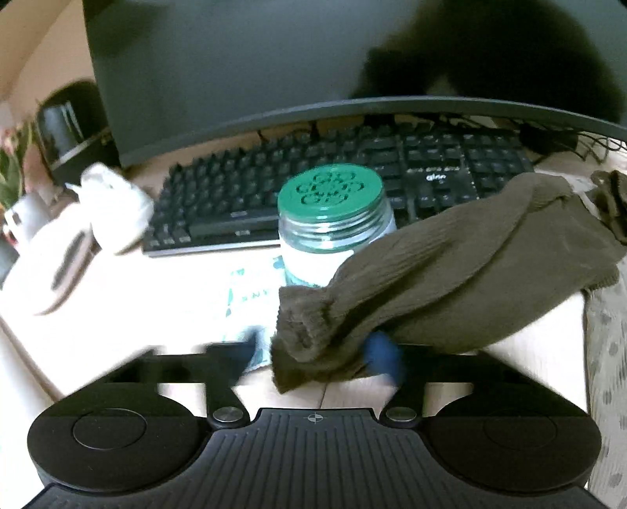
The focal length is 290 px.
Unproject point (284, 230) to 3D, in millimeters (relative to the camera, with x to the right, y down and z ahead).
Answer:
(-17, -15, 161)

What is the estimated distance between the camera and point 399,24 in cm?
17.9

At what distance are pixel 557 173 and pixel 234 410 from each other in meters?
0.423

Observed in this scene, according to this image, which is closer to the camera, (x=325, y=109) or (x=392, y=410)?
(x=392, y=410)

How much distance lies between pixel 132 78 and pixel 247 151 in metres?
0.184

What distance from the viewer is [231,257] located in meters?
0.260

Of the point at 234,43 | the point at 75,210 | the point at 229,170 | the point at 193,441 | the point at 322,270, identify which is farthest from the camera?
the point at 75,210

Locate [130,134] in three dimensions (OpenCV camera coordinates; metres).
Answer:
(-0.241, -0.160, 0.301)

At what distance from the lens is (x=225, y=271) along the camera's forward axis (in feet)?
0.816

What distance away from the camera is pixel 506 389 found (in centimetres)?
6.1

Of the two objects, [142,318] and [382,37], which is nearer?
[382,37]

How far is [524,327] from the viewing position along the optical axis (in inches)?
6.20

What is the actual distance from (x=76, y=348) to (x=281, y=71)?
34.0 cm

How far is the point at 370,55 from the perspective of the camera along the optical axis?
20.4 cm

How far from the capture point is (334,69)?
0.718 ft

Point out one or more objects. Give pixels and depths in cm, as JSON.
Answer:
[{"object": "brown sleeve", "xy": [431, 282], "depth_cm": 13.7}]

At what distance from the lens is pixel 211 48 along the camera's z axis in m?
0.221

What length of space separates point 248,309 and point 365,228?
11.1 cm
